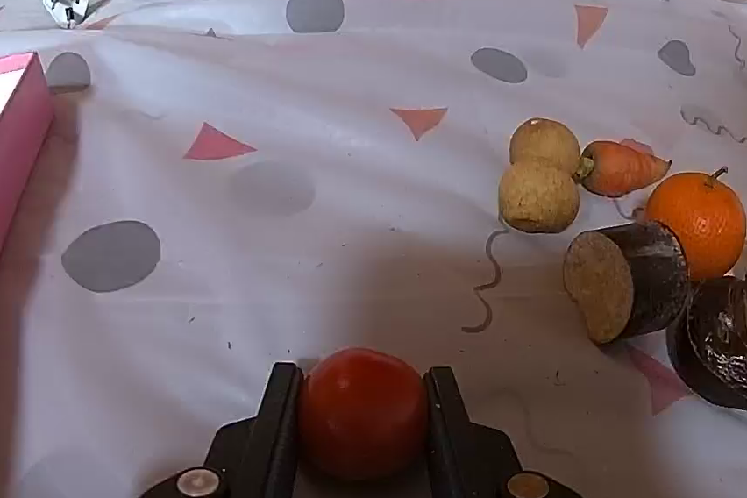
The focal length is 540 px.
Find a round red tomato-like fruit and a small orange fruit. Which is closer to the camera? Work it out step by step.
Round red tomato-like fruit: pixel (360, 402), depth ≈ 10.1 cm
Small orange fruit: pixel (696, 204), depth ≈ 14.9 cm
Comparison: 10.1 < 14.9
Closer to the camera: round red tomato-like fruit
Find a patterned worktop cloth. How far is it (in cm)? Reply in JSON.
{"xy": [292, 105], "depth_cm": 21.0}
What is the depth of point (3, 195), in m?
0.144
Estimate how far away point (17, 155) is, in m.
0.155
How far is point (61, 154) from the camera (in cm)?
17.7
